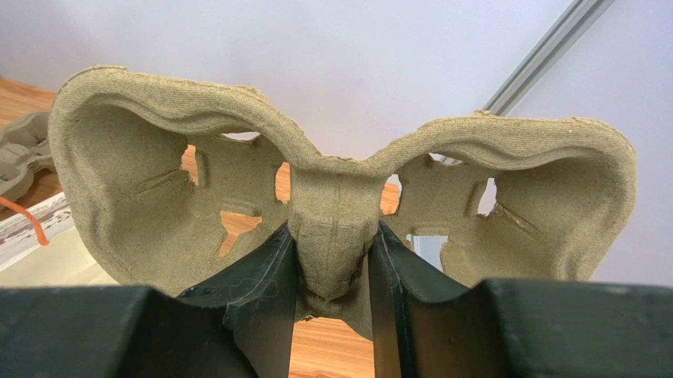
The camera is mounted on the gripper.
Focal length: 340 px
Find which of point [18, 85] and point [568, 124] lies farther from the camera.
=> point [18, 85]
How far away from the viewer does point [307, 191] sit? Report lengths in cm.
=> 11.4 cm
Tell me how far it is between point [400, 224] and point [568, 124]. Report lengths in cm.
=> 7.7 cm
how far away is point [400, 224] from the camera in this shot
Report lengths in cm.
=> 15.8 cm
Depth estimate for point [93, 180], please. Report lengths in cm.
=> 12.4 cm
Is point [238, 158] in excess of 20 cm from the lens? Return a boolean.
=> false
